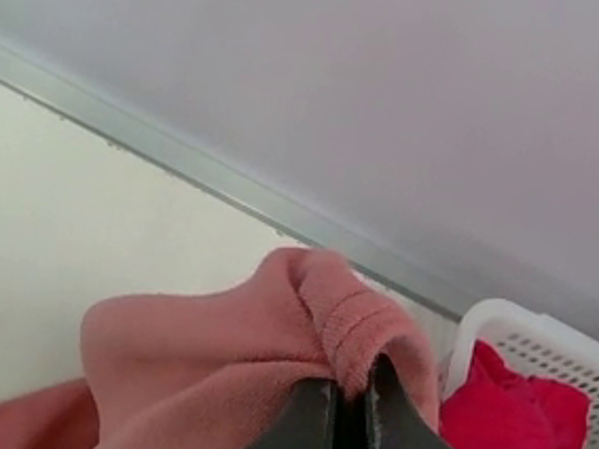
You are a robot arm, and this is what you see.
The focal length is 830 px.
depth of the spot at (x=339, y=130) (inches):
21.0
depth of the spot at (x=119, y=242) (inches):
21.3
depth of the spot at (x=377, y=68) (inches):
18.5
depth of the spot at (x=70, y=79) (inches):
22.2
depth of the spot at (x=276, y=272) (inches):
6.2
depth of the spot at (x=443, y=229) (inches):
23.8
